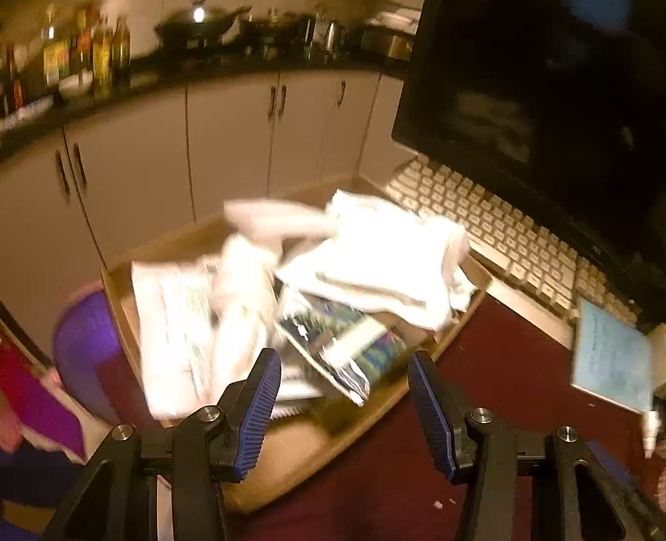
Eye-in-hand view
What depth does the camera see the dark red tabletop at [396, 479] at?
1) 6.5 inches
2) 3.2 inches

1

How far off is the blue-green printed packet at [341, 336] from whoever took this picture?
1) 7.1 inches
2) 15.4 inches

1

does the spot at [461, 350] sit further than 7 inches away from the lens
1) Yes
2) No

1

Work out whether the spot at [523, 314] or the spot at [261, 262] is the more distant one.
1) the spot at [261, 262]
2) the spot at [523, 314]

2

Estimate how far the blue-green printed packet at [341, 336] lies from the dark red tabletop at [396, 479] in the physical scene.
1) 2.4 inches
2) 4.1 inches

2

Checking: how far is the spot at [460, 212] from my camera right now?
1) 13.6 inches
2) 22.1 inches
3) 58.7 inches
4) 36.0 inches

1

